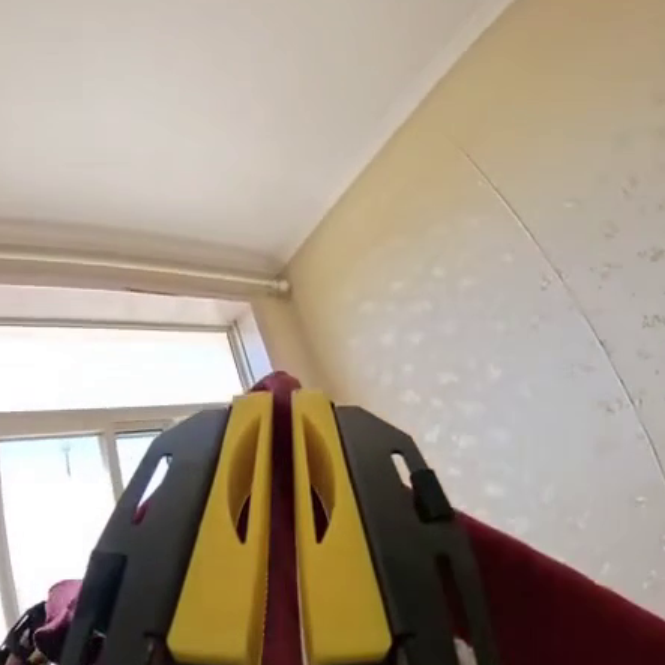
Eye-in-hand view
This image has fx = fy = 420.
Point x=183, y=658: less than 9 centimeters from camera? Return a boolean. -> true
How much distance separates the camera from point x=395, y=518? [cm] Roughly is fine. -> The camera is 8 centimeters from point x=395, y=518.
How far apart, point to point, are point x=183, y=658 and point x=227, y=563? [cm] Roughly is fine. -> approx 2 centimeters
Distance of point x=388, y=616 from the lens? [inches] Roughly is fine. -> Its depth is about 2 inches.
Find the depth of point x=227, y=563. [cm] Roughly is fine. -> Looks like 6 centimeters.
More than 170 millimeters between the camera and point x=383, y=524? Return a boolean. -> false
